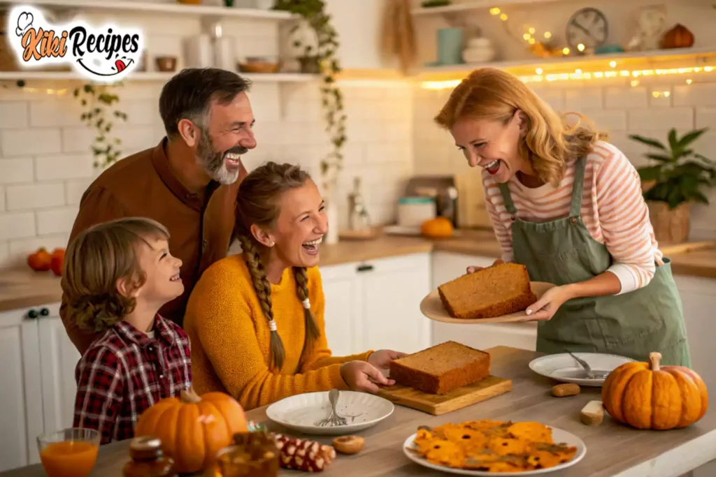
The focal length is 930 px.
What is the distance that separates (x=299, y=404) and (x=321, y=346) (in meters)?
0.50

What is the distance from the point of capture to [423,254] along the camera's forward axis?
15.4ft

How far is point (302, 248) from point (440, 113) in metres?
0.59

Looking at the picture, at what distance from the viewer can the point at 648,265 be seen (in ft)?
8.73

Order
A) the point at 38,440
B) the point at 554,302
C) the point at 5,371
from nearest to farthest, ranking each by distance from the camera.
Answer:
1. the point at 38,440
2. the point at 554,302
3. the point at 5,371

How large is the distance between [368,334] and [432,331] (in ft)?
1.48

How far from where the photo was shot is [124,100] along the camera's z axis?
4.26 metres

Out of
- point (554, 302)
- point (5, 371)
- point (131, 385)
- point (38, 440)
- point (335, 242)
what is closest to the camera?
point (38, 440)

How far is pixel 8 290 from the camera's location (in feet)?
11.5

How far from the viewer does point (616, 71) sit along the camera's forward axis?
455 cm

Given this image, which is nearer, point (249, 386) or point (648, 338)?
point (249, 386)

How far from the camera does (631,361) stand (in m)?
2.33

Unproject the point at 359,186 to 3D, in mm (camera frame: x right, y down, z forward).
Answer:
(6, -290, 5141)

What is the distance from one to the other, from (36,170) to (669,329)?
271 cm

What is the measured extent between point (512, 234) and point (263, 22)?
2373 mm

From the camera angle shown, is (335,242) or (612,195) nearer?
(612,195)

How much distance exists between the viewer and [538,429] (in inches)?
72.9

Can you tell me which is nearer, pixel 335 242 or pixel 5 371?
pixel 5 371

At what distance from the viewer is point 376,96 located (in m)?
5.34

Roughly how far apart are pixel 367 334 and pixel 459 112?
81.7 inches

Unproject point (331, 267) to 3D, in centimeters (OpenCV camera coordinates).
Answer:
(-12, 13, 427)

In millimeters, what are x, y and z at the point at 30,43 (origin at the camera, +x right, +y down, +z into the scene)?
(-1334, -794, 3787)

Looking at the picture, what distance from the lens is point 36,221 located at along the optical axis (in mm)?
4059
